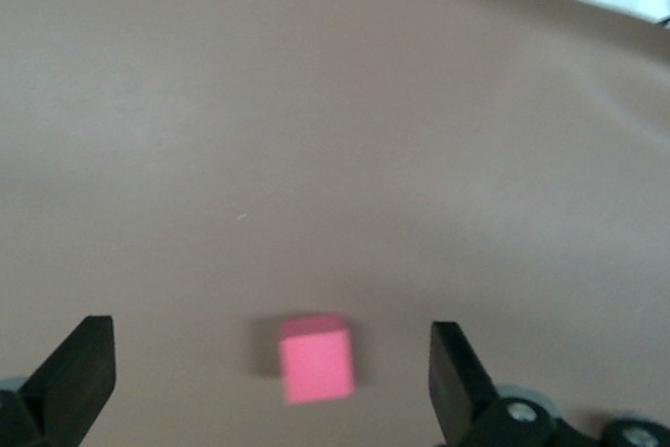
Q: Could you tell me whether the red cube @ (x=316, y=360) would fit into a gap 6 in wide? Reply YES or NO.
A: YES
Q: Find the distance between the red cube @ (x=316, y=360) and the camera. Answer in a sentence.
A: That's 19.4 in.
